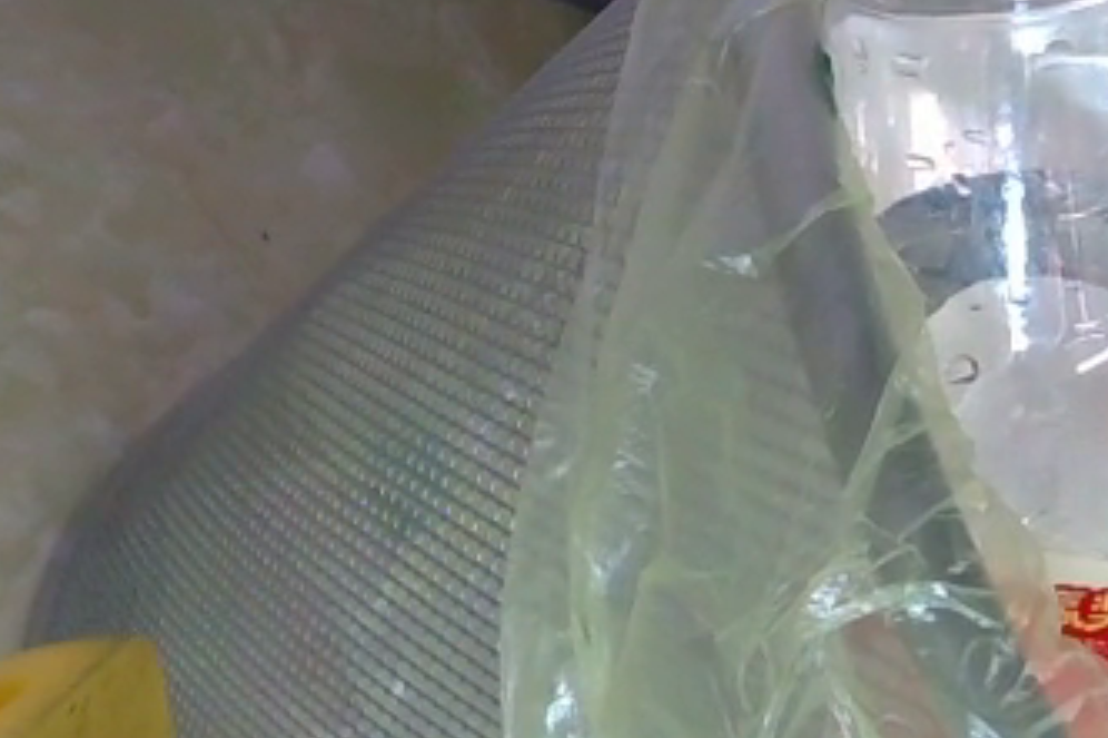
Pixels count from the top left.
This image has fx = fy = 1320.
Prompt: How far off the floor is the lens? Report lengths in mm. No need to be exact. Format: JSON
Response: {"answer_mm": 350}

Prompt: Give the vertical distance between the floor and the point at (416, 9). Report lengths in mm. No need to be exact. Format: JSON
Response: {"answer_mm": 0}

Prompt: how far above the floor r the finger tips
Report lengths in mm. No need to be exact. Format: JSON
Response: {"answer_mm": 280}

